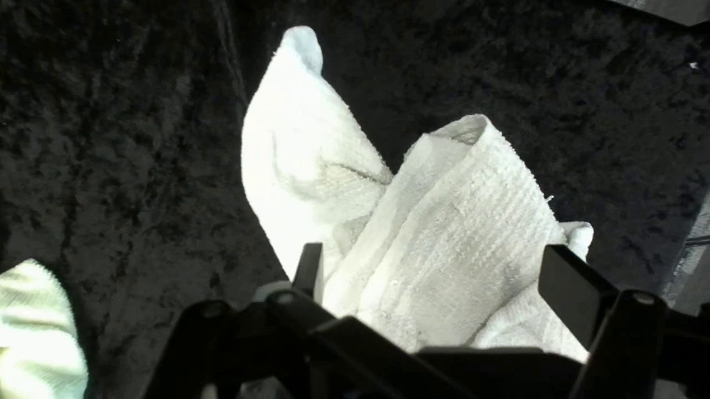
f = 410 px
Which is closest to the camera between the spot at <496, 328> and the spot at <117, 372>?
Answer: spot at <496, 328>
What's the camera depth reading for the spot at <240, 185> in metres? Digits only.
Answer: 0.251
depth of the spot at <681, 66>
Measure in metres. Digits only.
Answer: 0.243
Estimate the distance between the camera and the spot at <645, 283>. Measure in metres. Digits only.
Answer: 0.271
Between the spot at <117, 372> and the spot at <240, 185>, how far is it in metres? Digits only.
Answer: 0.153
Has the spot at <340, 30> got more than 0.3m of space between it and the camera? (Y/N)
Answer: N
